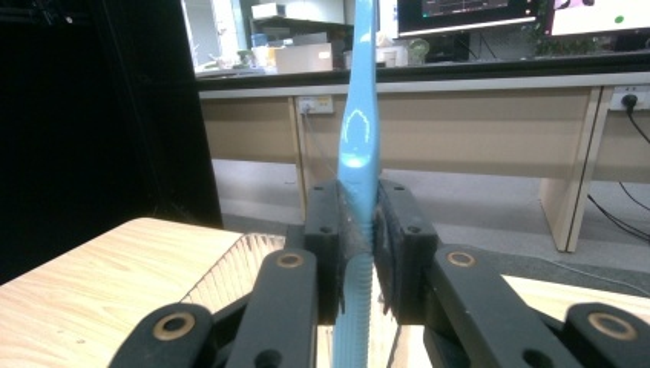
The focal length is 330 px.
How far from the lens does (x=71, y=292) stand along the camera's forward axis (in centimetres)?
36.8

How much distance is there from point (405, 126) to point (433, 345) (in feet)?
4.338

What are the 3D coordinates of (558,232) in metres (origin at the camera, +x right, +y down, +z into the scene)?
(0.975, 0.201, 1.375)

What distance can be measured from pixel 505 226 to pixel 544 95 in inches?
27.34

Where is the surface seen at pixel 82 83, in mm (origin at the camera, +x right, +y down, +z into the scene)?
(-816, -338, 1113)

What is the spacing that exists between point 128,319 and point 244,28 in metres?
3.467

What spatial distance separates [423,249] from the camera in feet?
0.242

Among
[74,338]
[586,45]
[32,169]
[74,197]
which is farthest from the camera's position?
[586,45]

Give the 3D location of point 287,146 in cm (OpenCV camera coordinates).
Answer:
(-17.6, -17.8, 158.8)

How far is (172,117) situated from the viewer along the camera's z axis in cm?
123.9

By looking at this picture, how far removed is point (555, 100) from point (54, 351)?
1392 mm

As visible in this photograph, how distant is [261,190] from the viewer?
2.214 m

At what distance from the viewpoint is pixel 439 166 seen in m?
1.347

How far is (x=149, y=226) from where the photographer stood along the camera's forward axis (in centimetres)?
50.1

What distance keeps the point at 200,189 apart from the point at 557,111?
1.343 meters

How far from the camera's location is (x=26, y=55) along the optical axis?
0.981 metres

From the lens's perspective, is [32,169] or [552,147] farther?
[552,147]

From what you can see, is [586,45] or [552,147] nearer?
[552,147]

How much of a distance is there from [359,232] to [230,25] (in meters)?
3.716

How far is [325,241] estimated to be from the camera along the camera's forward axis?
0.074 metres

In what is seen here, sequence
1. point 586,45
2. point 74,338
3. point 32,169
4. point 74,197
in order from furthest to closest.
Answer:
point 586,45, point 74,197, point 32,169, point 74,338

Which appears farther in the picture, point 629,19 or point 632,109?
point 629,19

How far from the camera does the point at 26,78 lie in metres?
0.986
